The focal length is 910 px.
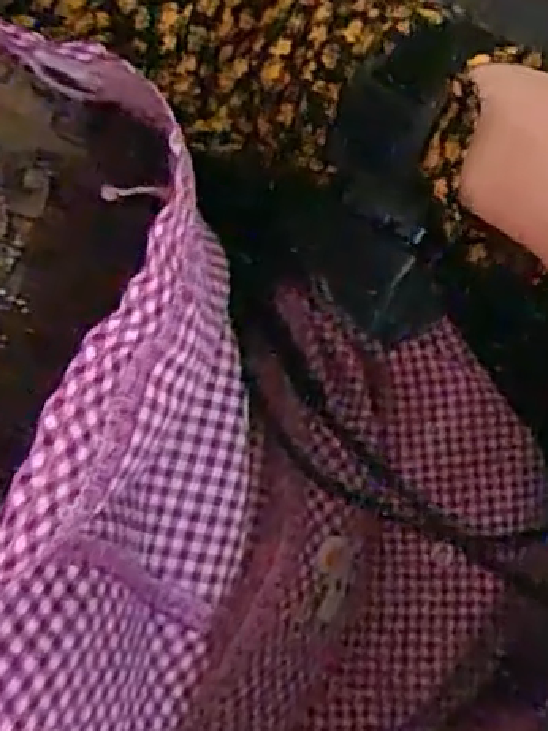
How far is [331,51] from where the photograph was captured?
288 millimetres

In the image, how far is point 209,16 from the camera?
318 mm

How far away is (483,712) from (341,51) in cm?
33.7

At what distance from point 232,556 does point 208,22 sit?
0.192m

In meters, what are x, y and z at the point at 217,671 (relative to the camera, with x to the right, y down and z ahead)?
(-0.019, 0.116, 0.391)

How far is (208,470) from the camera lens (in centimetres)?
34.2

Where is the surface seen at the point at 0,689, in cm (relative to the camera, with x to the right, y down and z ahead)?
(-6.3, 7.5, 24.8)

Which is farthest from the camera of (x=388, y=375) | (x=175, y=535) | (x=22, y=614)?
(x=388, y=375)

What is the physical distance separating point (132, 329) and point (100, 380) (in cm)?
1.4

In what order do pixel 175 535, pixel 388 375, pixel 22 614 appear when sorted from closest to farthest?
pixel 22 614 → pixel 175 535 → pixel 388 375

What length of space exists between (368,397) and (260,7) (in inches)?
8.82

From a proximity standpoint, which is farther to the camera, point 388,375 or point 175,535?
point 388,375

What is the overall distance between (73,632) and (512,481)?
0.886 feet

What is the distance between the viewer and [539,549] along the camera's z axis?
476 millimetres

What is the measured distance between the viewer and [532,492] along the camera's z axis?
479 mm

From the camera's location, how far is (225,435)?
1.129 ft

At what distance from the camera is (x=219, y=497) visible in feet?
1.126

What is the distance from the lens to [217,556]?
34.4cm

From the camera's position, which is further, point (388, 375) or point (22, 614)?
point (388, 375)

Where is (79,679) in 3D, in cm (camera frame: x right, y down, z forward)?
(-5.0, 8.2, 27.6)

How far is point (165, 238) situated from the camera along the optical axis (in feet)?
0.763

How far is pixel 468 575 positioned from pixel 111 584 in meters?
0.240
